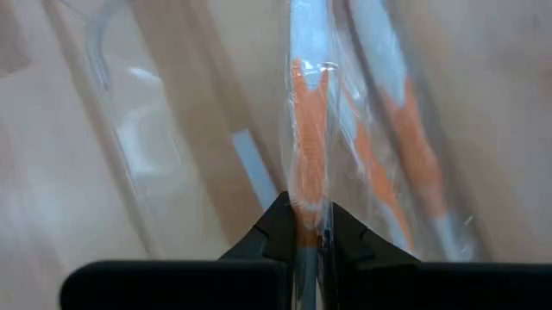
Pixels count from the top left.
Camera-to-point <20, 218> range? No need to be exact. -> Roughly 15 centimeters.
Need depth of point <159, 126> from the camera. No need to be exact. -> Roughly 14 centimeters.
What's the range from the camera to point <260, 20>? No need to be exact. -> Roughly 13 centimeters.
Depth-wise, which is further back, point <310, 102> or point <248, 102>? -> Point <248, 102>.
What's the camera depth reading for point <504, 97>? No need to be exact. -> Roughly 12 centimeters.
What is the distance between the camera and point <488, 245>? No need to be exact. -> Roughly 13 centimeters.
Compute the norm of the vector from point <488, 245> to point <310, 102>. No need to be exact. -> Roughly 11 centimeters.
